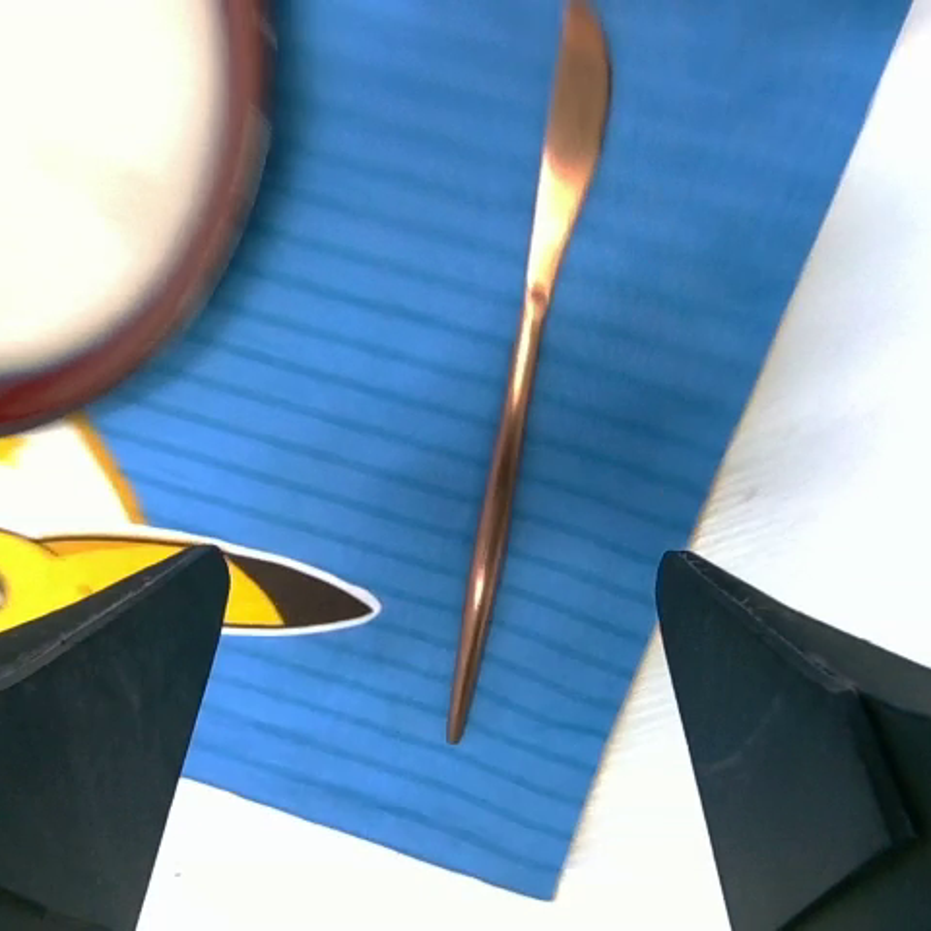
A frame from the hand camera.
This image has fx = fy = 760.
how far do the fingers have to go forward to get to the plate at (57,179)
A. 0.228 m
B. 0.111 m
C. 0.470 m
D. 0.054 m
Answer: B
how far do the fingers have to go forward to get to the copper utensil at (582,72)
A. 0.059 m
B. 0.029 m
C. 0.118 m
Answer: C
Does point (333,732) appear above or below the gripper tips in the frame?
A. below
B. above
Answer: A
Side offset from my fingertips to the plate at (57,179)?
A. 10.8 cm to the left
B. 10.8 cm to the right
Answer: A
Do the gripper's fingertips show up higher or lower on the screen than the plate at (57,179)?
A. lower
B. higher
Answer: A
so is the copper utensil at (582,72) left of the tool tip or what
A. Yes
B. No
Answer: B
